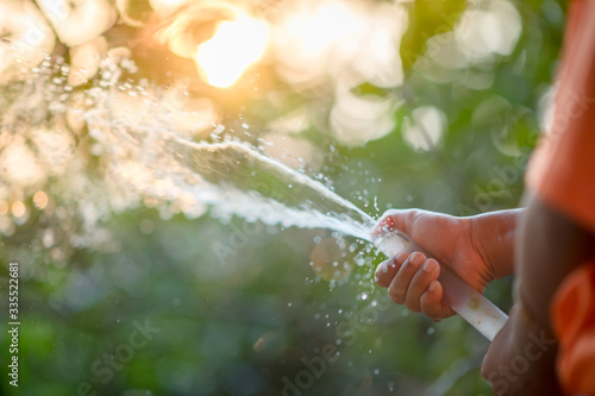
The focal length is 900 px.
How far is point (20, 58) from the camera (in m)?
1.29
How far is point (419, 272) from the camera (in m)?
0.89
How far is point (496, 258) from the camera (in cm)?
93.2
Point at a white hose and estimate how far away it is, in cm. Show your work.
Location: (451, 288)
Opposite edges: (380, 234), (500, 328)
Apparent size = √((500 − 380)² + (328 − 234)²) = 152 px
True size ≈ 14.5 cm
Distance from the camera = focal length × true size ÷ apparent size = 900 × 14.5 ÷ 152 = 85.9 cm
